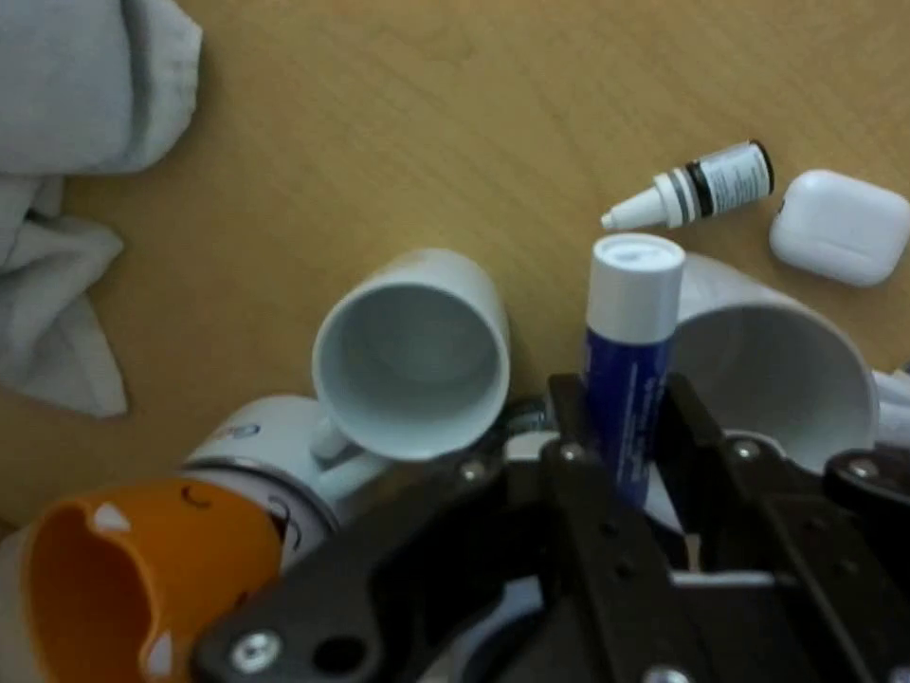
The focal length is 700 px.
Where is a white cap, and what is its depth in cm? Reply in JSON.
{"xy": [638, 259], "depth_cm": 14.2}
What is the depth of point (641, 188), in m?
0.332
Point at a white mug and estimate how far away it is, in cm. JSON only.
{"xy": [410, 352], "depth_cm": 34.9}
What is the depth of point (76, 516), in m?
0.247
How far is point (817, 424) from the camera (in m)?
0.259
